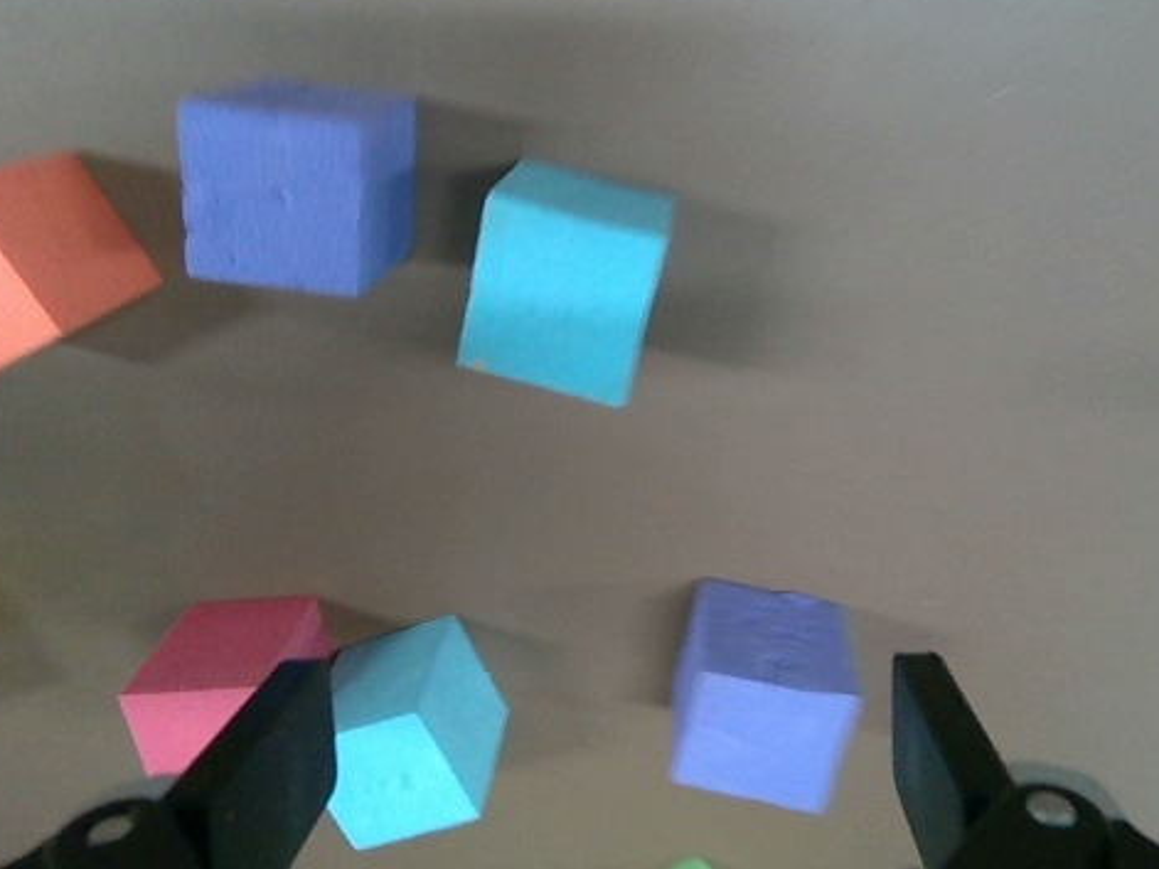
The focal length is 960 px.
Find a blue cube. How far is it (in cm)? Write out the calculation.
Pixel: (296, 171)
Endpoints: (183, 184), (412, 192)
Size in the image = √((412 − 183)² + (192 − 184)²) = 229 px
Actual size ≈ 7.3 cm
Distance = focal length × actual size / size in the image = 960 × 7.3 / 229 = 30.6 cm
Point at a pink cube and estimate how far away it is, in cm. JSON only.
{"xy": [215, 656], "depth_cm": 38.8}
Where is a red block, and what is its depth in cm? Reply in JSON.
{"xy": [8, 257], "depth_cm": 30.8}
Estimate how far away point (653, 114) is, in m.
0.335
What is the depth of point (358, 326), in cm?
37.2
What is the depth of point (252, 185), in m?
0.289
